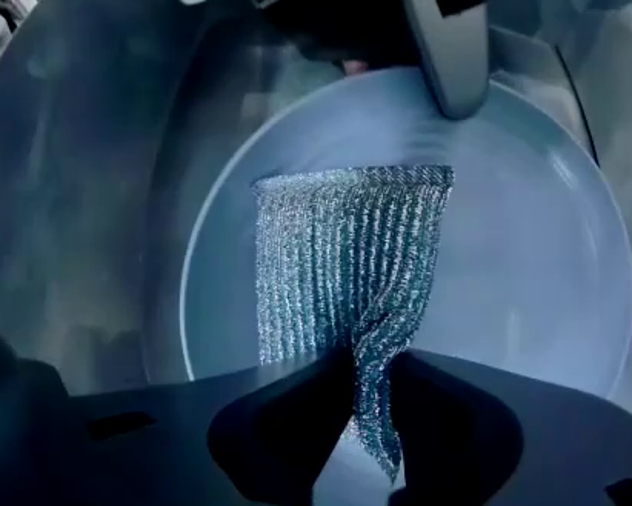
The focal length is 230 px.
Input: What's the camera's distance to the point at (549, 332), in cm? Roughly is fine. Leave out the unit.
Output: 10
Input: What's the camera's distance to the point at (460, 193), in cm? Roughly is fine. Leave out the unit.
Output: 11
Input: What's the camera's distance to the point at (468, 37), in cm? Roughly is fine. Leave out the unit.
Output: 5
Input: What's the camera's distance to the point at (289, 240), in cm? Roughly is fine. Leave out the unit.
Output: 11
